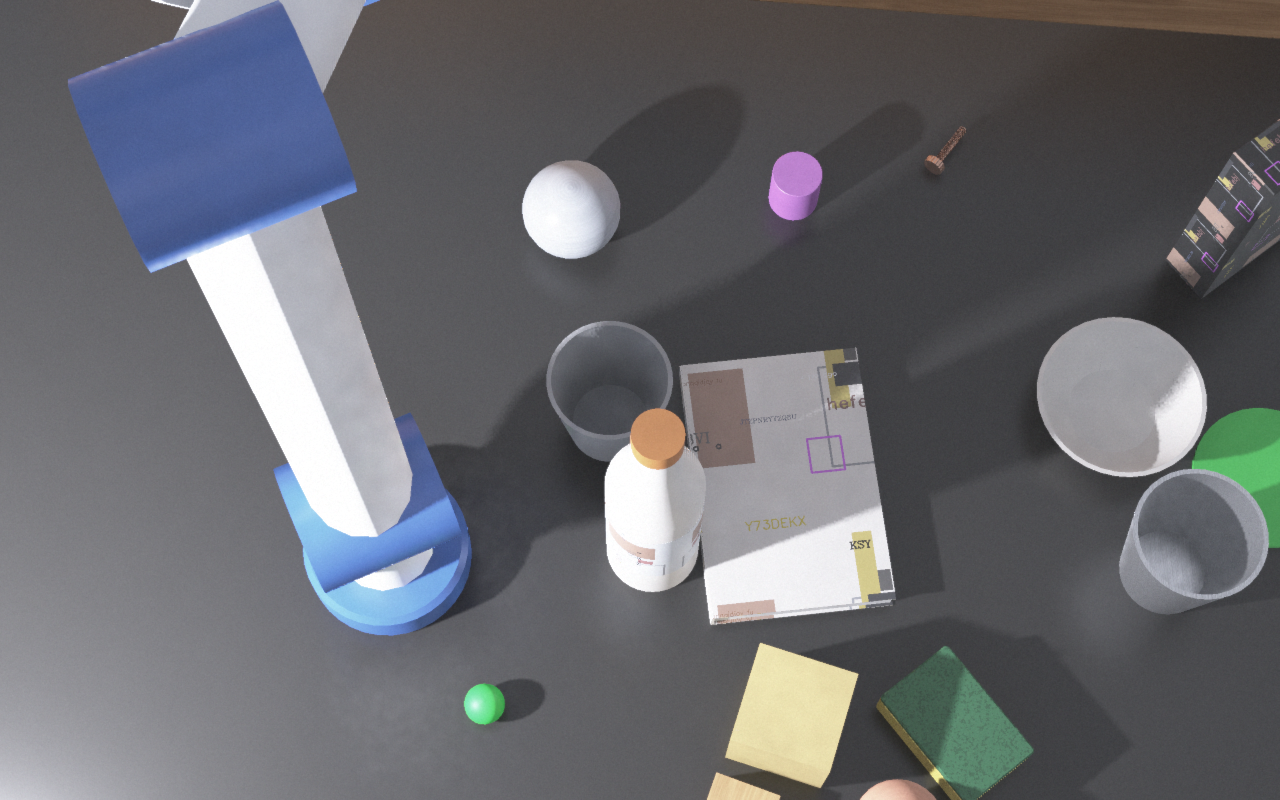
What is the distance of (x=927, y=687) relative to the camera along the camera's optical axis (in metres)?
1.249

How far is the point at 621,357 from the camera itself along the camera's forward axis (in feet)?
4.294

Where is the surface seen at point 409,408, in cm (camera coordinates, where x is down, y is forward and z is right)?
(0.6, 134.1, -15.5)

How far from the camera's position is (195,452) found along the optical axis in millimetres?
1329

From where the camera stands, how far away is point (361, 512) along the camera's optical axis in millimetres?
1115

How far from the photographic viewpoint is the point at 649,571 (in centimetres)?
125.1

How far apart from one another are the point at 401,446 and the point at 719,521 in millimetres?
270

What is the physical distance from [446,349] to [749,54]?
12.22 inches

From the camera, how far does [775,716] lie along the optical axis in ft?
3.966

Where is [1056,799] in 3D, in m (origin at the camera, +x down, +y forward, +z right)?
(0.252, 1.255, 0.262)

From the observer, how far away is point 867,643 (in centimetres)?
128.8

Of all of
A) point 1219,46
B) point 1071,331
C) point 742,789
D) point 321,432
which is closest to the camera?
point 321,432

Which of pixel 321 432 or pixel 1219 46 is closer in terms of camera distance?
pixel 321 432

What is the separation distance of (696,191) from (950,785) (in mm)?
445

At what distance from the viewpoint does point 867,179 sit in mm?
1401

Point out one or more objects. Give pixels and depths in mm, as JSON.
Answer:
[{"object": "cylinder", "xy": [795, 185], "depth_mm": 1356}]

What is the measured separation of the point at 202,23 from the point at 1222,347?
817 millimetres

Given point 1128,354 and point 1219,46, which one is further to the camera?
point 1219,46
